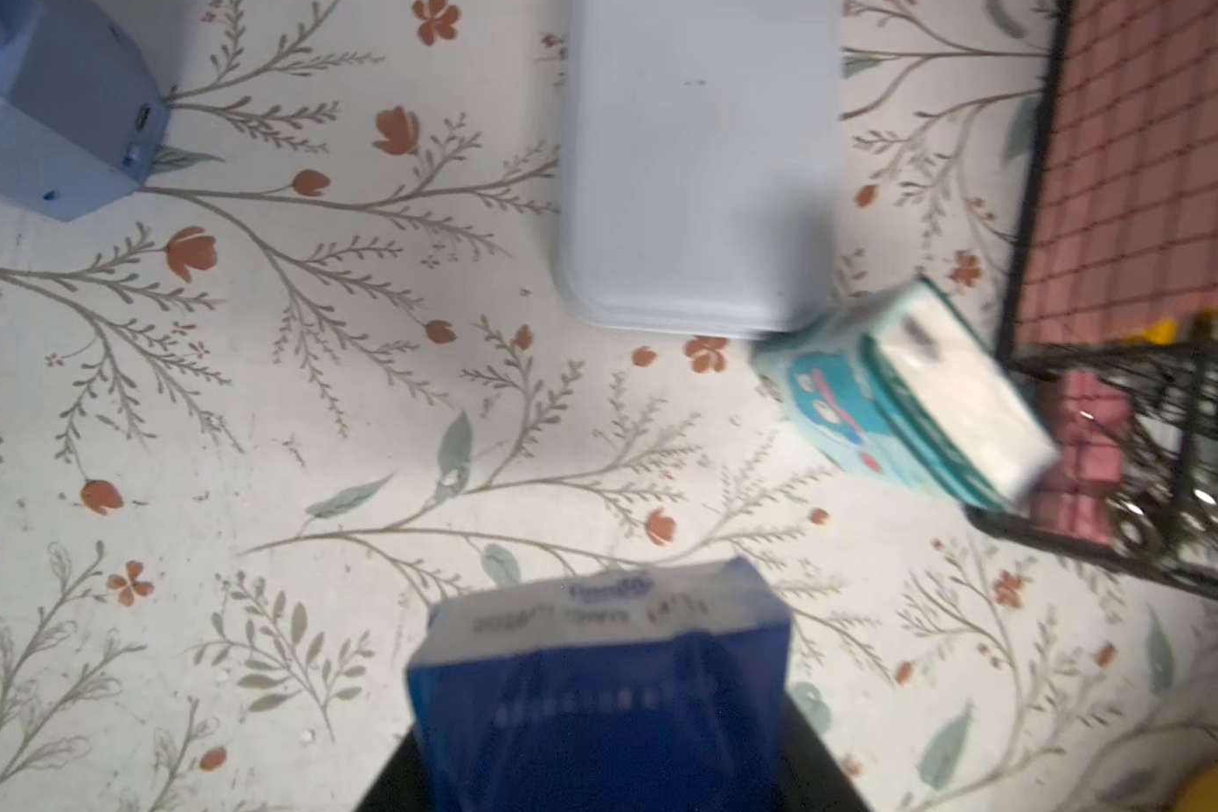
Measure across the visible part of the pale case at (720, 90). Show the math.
True size ~ 8.9 cm
Edge pixels: (565, 84), (839, 96)
Size in the image = sqrt((839 - 565)**2 + (96 - 84)**2) = 274 px
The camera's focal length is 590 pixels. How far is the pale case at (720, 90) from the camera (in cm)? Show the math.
Depth = focal length * true size / size in the image = 590 * 8.9 / 274 = 19.2 cm
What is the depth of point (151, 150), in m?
0.18
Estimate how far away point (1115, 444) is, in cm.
19.7
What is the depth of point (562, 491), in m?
0.20
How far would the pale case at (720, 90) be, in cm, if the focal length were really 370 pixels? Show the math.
Depth = focal length * true size / size in the image = 370 * 8.9 / 274 = 12.0 cm
